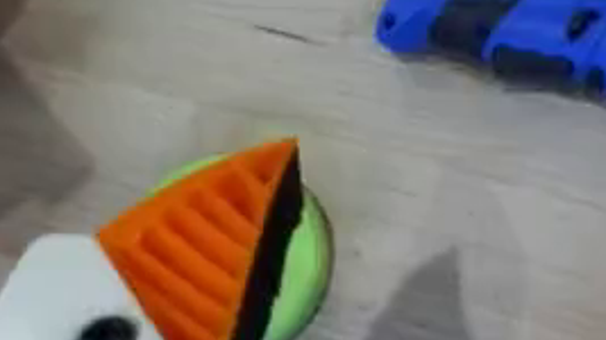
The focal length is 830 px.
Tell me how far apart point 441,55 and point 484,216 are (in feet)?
0.266

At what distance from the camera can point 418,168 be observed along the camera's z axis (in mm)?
377

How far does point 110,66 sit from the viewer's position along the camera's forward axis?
429 mm

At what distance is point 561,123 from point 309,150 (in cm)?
11.7

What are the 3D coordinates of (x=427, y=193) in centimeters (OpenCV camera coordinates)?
(5.7, 1.1, 37.3)

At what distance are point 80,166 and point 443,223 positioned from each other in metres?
0.175

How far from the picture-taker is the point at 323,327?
1.208ft

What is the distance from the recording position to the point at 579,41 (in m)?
0.336

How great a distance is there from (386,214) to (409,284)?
3.3 centimetres

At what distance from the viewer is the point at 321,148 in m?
0.391

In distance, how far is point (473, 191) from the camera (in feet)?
1.209

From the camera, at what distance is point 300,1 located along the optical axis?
415mm

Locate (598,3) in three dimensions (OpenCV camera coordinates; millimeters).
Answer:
(125, -71, 336)

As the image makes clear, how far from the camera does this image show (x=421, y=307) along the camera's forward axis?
0.360m

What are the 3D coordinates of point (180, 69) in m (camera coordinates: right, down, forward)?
(-0.059, -0.050, 0.419)

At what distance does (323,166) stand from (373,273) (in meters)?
0.055

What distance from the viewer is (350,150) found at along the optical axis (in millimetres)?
387
